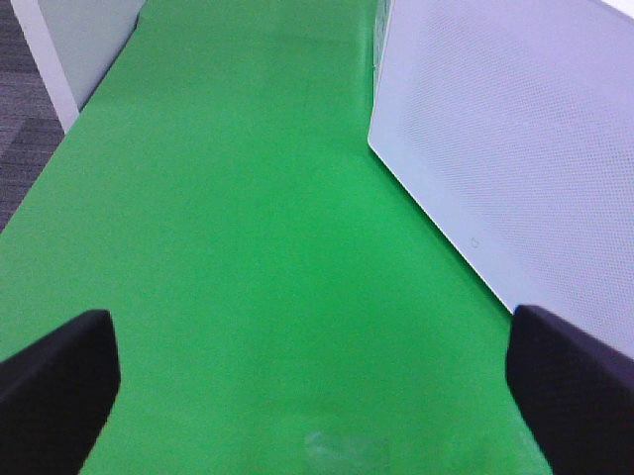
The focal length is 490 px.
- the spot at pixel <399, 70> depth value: 0.468 m
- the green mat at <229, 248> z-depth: 0.464 m
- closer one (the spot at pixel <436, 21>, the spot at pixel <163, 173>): the spot at pixel <436, 21>
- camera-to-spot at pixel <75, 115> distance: 0.618 m
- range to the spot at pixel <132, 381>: 0.375 m
